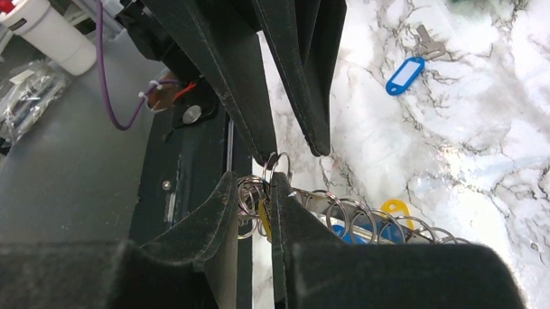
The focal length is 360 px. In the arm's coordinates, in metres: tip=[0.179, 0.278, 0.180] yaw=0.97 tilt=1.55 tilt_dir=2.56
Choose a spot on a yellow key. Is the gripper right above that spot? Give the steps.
Yellow key: at (400, 208)
Spot straight below the gripper: (357, 284)
Offset right in the picture ≈ 0.044 m
Offset up in the picture ≈ 0.053 m
Picture right, in the arm's axes = (cos(yaw), sin(yaw)) = (cos(0.97), sin(0.97)) = (0.565, 0.825)
Picture up, in the arm's axes = (-sin(yaw), cos(yaw)) = (-0.825, 0.565)
Move = offset right × picture right + offset up × picture up = 0.044 × (0.565, 0.825) + 0.053 × (-0.825, 0.565) = (-0.019, 0.066) m
Goal = tip + move = (0.179, 0.278) + (-0.019, 0.066) = (0.160, 0.344) m
Distance to move = √((-0.019)² + 0.066²) = 0.069 m
Lined up (within 0.02 m)? 0.069 ≥ 0.02, so no
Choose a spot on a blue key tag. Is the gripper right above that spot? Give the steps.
Blue key tag: at (412, 66)
Spot straight below the gripper: (357, 284)
Offset right in the picture ≈ 0.089 m
Offset up in the picture ≈ 0.194 m
Picture right, in the arm's axes = (cos(yaw), sin(yaw)) = (cos(0.97), sin(0.97)) = (0.565, 0.825)
Picture up, in the arm's axes = (-sin(yaw), cos(yaw)) = (-0.825, 0.565)
Move = offset right × picture right + offset up × picture up = 0.089 × (0.565, 0.825) + 0.194 × (-0.825, 0.565) = (-0.110, 0.183) m
Goal = tip + move = (0.179, 0.278) + (-0.110, 0.183) = (0.069, 0.461) m
Distance to move = √((-0.110)² + 0.183²) = 0.214 m
Lined up (within 0.02 m)? 0.214 ≥ 0.02, so no
